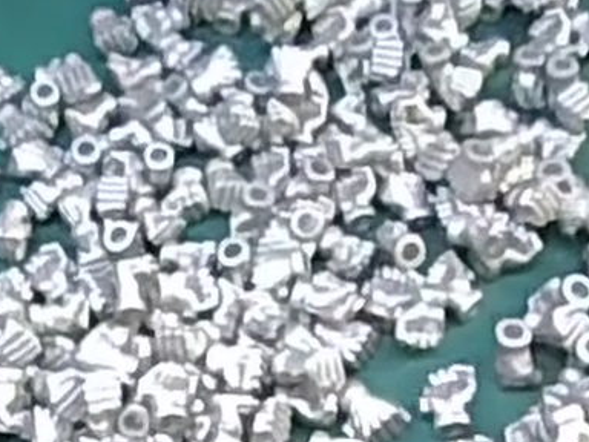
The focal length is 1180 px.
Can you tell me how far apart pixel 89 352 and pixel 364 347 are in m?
0.078

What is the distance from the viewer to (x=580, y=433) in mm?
298

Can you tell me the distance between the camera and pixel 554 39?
39.7cm

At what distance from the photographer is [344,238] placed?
1.149 ft

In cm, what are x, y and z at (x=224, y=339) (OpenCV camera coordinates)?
(-1.9, 3.2, 32.1)

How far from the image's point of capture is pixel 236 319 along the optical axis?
331mm

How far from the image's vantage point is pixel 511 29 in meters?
0.404

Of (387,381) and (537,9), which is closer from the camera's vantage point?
(387,381)

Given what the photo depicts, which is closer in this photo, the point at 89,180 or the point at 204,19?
the point at 89,180

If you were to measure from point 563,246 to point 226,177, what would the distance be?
0.101m

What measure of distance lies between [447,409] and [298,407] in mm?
40

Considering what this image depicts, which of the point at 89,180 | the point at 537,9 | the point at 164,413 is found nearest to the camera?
the point at 164,413

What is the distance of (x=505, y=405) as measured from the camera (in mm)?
327

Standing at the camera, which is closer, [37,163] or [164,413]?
[164,413]

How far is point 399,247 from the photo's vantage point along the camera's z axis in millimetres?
338

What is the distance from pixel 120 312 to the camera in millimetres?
327

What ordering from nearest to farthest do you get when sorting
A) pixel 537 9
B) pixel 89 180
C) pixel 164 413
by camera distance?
pixel 164 413, pixel 89 180, pixel 537 9

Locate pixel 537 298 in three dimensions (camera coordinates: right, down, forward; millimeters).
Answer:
(68, 22, 340)

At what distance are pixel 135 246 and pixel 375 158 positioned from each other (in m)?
0.076

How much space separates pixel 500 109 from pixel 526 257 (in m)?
0.054

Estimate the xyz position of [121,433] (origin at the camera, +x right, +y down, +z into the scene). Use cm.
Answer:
(-4.5, 5.6, 30.4)

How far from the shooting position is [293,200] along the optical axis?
13.95 inches
